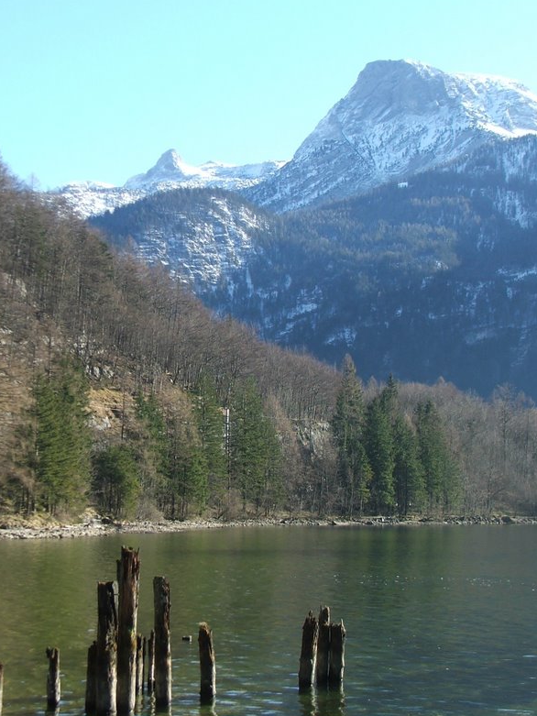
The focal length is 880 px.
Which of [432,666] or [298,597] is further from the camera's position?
[298,597]

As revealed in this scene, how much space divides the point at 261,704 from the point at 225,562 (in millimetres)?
38123

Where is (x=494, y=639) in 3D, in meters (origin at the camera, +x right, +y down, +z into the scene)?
(9.26, 11.54, 35.84)

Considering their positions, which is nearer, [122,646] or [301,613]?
[122,646]

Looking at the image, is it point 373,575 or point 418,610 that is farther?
point 373,575

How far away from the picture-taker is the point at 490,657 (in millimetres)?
32194

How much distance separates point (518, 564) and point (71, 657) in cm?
4773

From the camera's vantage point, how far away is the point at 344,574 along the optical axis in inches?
2266

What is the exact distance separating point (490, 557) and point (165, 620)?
5688 cm

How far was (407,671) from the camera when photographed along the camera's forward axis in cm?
2941

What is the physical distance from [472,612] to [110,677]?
1002 inches

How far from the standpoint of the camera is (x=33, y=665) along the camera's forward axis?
92.2 ft

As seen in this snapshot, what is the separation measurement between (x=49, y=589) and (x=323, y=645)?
21613 mm

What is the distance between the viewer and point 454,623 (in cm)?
3932

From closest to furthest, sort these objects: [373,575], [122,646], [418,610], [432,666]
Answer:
[122,646] → [432,666] → [418,610] → [373,575]

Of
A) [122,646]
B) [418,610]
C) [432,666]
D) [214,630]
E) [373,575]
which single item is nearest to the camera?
[122,646]

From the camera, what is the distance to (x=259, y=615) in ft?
131

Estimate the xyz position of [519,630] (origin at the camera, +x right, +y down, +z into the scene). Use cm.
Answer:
(1096, 1191, 3824)

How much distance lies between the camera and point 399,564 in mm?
66434

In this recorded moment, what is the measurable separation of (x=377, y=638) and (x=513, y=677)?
7355 mm

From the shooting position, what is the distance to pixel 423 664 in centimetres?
3056

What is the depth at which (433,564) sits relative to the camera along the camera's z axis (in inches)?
2649

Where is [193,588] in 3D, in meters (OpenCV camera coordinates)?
(-4.08, 12.58, 47.91)
